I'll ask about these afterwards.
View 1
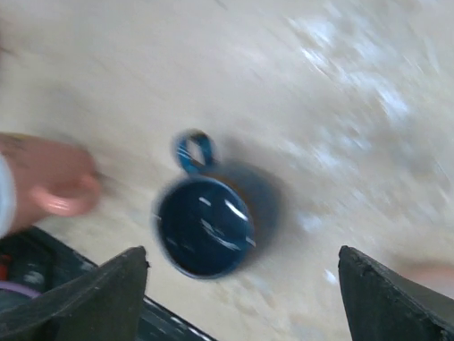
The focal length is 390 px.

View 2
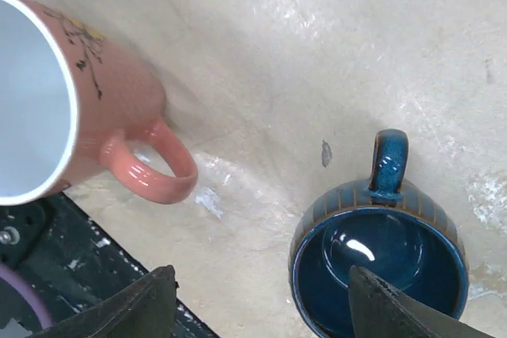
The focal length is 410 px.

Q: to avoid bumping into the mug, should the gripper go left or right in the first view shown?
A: right
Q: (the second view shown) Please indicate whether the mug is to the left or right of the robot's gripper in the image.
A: left
